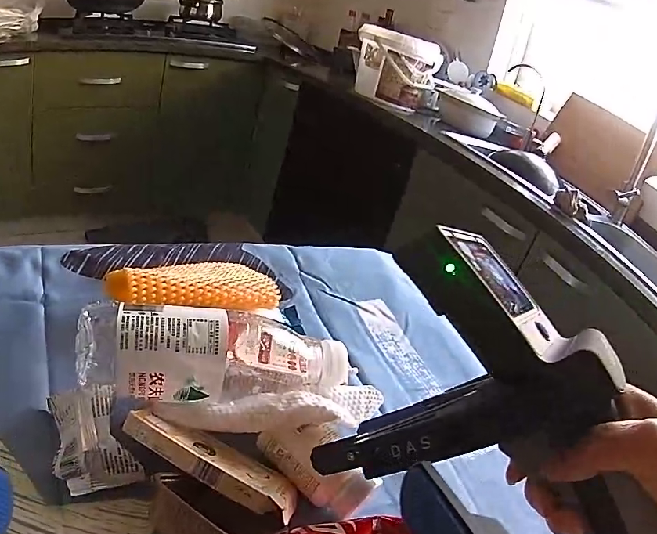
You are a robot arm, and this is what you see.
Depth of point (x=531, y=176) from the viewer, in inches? Roughly 44.2 inches
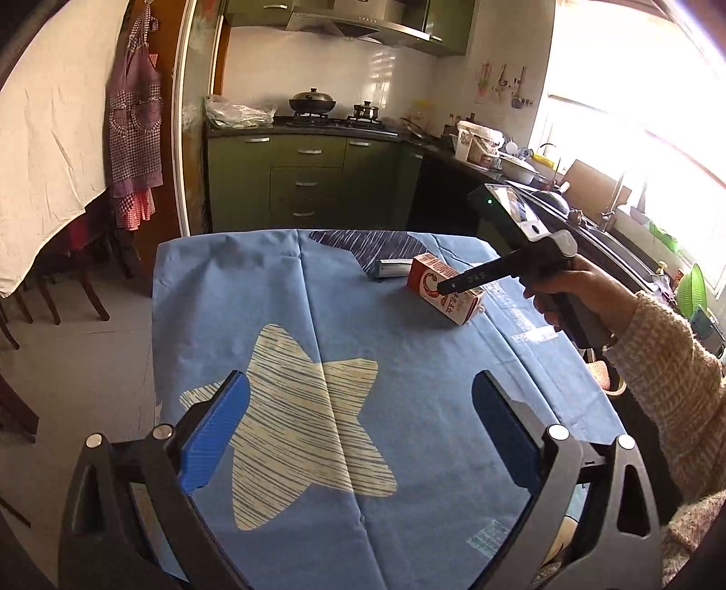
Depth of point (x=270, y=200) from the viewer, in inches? Roughly 65.9 inches
